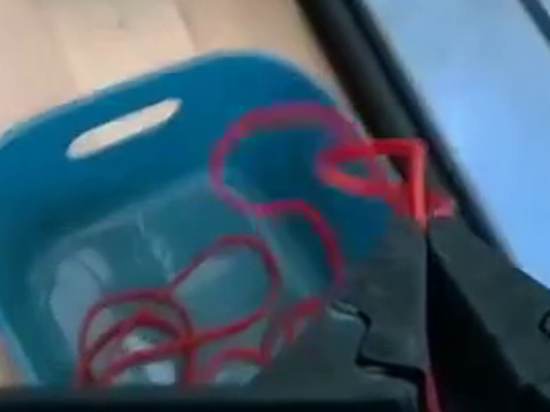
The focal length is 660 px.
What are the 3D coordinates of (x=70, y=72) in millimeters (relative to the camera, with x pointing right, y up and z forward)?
(-72, 48, 240)

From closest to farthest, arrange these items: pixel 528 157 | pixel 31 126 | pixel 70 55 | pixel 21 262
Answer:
pixel 31 126 → pixel 21 262 → pixel 70 55 → pixel 528 157

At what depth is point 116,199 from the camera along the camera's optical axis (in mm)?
215

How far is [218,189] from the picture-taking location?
9.08 inches

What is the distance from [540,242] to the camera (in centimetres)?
134.1

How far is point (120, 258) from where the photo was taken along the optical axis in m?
0.21

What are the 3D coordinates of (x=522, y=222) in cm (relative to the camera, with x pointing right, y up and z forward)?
(52.2, -3.5, 134.6)

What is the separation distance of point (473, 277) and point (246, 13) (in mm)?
216

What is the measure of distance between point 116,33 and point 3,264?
0.339 feet

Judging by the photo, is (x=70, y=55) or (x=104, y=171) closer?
(x=104, y=171)

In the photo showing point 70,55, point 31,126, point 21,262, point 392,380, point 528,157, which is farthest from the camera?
point 528,157

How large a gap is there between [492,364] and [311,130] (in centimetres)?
14.8

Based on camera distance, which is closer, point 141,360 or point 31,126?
point 31,126

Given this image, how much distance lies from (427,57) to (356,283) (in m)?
1.45

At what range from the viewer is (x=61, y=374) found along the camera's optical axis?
19.9cm

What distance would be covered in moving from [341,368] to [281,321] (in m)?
0.16

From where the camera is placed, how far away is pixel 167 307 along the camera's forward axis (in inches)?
8.45

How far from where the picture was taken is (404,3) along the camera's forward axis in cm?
150.0

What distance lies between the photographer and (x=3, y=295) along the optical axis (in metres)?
0.18

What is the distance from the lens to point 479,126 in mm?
1418

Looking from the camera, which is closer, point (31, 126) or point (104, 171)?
point (31, 126)

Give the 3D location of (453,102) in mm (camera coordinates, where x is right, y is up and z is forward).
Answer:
(399, 231, 1424)

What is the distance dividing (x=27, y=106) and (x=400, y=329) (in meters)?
0.20
